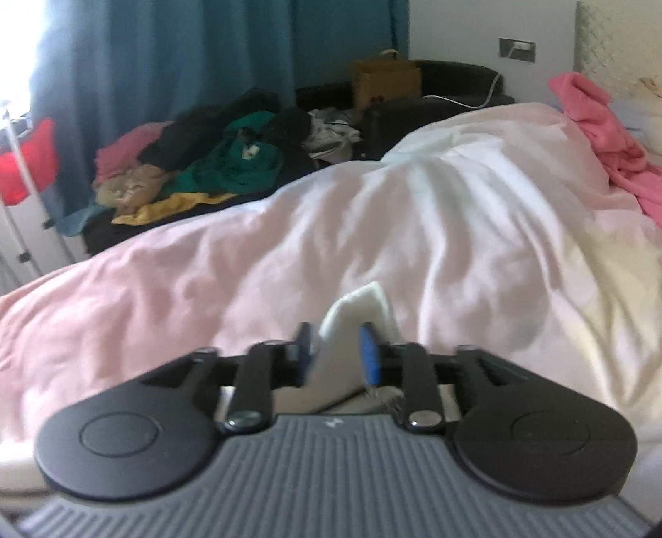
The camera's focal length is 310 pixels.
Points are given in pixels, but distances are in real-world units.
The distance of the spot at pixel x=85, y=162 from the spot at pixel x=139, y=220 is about 0.62 m.
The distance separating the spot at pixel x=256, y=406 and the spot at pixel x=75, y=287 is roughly 0.29 m.
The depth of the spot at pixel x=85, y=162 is 0.94 m.
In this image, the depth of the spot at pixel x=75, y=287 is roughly 0.23 m.
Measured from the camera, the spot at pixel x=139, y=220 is 0.73 m away.
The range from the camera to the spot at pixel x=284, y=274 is 0.24 m.
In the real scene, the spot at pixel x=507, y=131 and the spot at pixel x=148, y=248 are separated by 0.45 m, point to point.
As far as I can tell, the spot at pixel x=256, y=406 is 0.06 m from the camera.
